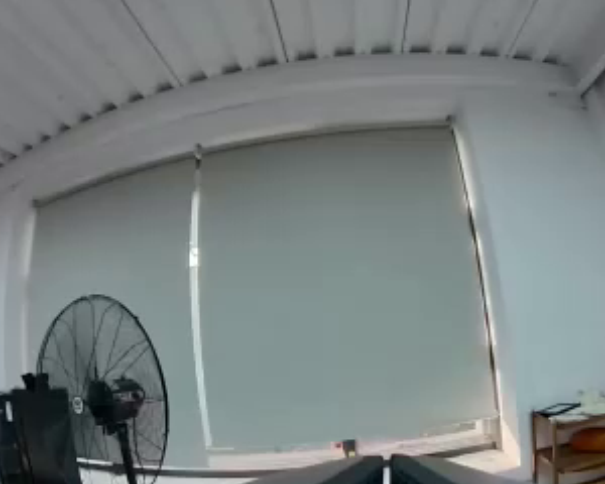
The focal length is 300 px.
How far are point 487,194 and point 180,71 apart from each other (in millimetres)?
2227

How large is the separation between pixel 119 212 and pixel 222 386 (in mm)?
1593

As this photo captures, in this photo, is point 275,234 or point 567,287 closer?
point 567,287

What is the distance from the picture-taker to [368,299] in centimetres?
182.3

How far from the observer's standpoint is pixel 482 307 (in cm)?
165.6

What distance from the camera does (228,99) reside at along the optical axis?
2.127 meters

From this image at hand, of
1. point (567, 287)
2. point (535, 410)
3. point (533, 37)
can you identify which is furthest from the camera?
point (533, 37)

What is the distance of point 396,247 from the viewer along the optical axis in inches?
74.43

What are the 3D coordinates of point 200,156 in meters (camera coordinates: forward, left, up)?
(2.408, 0.782, 0.657)

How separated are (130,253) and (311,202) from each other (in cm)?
141.3

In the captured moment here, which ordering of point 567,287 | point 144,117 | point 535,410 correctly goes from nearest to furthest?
point 535,410
point 567,287
point 144,117

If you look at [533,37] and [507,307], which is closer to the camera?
[507,307]

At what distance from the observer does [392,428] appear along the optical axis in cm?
154.7

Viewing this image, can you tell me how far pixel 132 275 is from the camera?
7.356ft

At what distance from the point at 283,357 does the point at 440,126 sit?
6.492 feet

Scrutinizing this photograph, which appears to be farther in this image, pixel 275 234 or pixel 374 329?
pixel 275 234

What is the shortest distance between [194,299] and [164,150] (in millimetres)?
1174

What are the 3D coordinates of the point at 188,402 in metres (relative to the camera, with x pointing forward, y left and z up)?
(1.869, 0.800, -1.016)

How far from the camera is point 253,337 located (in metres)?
1.899

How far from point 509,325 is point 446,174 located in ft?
3.706

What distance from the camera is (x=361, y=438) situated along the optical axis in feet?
5.142

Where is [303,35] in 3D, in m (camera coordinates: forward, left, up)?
(1.918, 0.051, 1.356)

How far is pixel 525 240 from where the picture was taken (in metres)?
1.510
